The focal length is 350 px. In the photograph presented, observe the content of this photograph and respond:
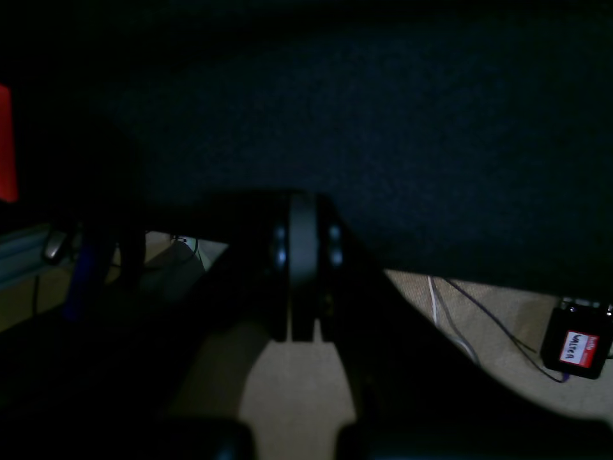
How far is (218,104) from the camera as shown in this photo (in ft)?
0.378

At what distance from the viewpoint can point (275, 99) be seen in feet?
0.351

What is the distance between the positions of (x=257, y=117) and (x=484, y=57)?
65 mm

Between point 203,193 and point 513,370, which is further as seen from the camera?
point 513,370

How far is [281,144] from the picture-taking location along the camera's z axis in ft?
0.363

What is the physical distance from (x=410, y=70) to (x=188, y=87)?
73mm

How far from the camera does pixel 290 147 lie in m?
0.110

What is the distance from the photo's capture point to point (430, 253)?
0.102 m

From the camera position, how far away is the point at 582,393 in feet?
2.562

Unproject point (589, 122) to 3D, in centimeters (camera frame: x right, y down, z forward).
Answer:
(6.4, -2.4, 8.0)

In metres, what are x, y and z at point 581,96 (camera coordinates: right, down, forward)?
(0.062, -0.030, 0.079)

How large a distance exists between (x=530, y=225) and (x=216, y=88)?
0.332 ft

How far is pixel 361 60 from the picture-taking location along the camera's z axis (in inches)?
3.71

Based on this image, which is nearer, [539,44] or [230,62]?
[539,44]

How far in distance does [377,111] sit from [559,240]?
0.188ft

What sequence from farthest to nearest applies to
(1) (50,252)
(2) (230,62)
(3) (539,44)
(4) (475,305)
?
(4) (475,305) → (1) (50,252) → (2) (230,62) → (3) (539,44)

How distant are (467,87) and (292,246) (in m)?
0.060

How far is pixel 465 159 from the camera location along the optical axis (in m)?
0.092

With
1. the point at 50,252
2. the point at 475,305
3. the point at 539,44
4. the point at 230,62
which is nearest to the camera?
the point at 539,44

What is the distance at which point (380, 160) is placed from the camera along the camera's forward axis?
0.100 meters

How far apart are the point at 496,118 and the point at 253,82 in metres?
0.070

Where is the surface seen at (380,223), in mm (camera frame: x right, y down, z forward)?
(22, -2, 105)

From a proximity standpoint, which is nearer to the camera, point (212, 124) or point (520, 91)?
point (520, 91)
